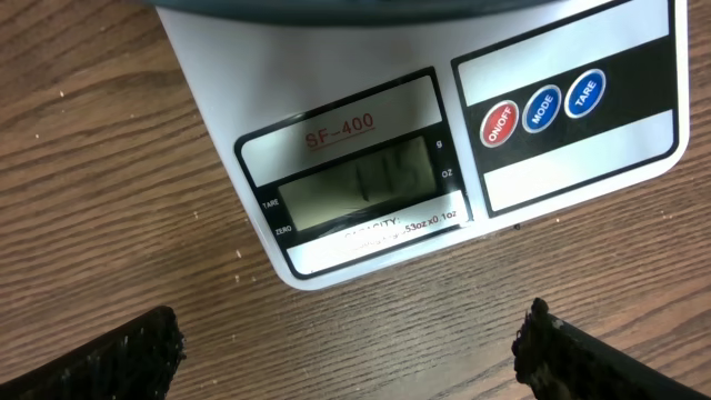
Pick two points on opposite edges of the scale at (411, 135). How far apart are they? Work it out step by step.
Actual size: about 15.8 cm
Opposite edges: (217, 149), (688, 140)
Apparent size = sqrt((688 - 217)^2 + (149 - 140)^2) = 471 px
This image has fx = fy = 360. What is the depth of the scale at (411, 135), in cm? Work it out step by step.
Distance = focal length * actual size / apparent size = 360 * 15.8 / 471 = 12.1 cm
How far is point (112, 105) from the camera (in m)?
0.13
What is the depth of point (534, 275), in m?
0.15
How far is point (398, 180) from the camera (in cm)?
12.2
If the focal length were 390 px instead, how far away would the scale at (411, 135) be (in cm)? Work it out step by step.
Distance = focal length * actual size / apparent size = 390 * 15.8 / 471 = 13.1 cm
